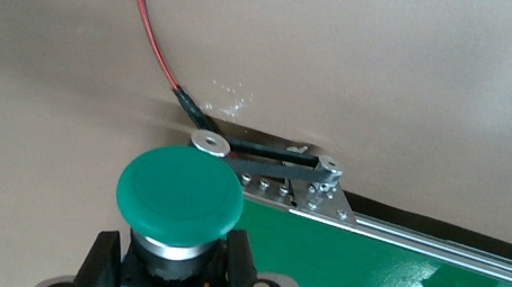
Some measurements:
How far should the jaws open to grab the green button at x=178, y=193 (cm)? 4 cm.
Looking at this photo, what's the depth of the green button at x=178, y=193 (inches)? 5 in.
